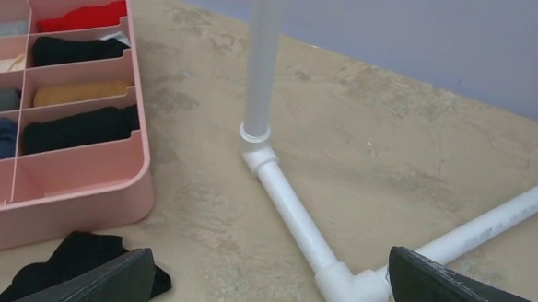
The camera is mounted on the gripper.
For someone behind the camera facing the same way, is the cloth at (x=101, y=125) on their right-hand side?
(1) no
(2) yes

(1) no

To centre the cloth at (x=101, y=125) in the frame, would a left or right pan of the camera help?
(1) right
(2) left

(2) left

